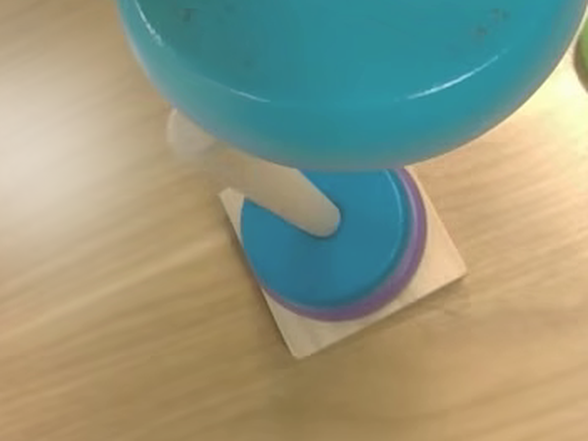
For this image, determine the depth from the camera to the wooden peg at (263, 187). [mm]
162
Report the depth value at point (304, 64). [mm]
71
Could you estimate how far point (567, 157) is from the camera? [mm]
288
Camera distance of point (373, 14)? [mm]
71
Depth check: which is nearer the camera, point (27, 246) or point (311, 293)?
point (311, 293)
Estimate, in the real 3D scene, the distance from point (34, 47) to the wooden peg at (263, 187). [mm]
258
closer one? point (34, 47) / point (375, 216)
point (375, 216)
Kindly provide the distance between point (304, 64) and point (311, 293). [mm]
191
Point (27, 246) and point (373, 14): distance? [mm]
313
